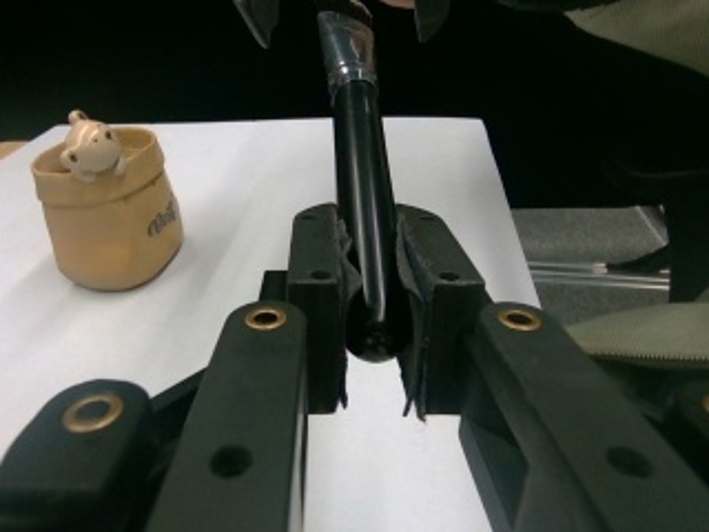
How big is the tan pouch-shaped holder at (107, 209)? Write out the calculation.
Real size ≈ 10.6 cm
Opposite edges: (81, 111), (133, 288)
Size in pixels = sqrt((133 - 81)^2 + (288 - 111)^2) = 184 px
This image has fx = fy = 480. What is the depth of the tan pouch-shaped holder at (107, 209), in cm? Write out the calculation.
Distance = focal length * real size / size in pixels = 480 * 10.6 / 184 = 27.7 cm
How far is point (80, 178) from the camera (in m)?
0.258
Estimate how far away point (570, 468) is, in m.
0.048
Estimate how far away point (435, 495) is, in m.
0.183
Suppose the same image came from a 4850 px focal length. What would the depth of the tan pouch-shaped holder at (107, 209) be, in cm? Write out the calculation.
Distance = focal length * real size / size in pixels = 4850 * 10.6 / 184 = 279.4 cm
